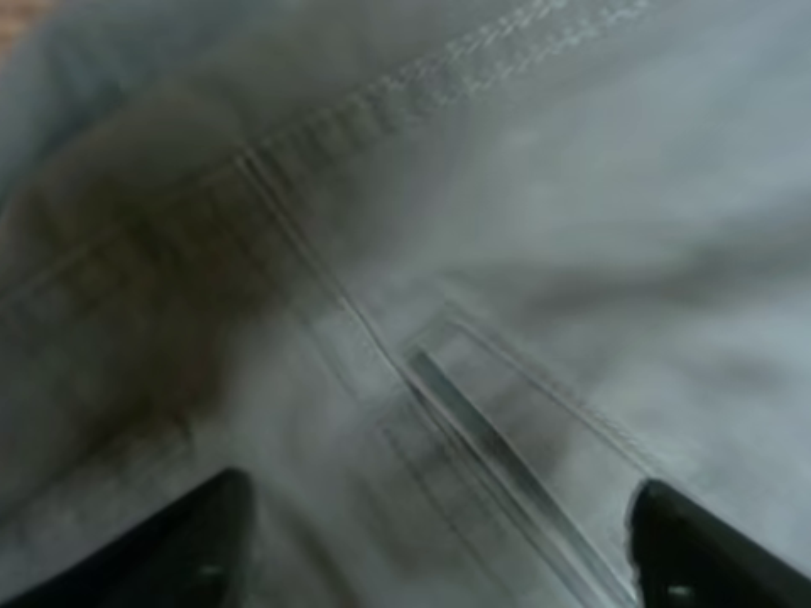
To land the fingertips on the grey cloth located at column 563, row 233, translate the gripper 32 mm to the right, 24 mm up and 71 mm forward.
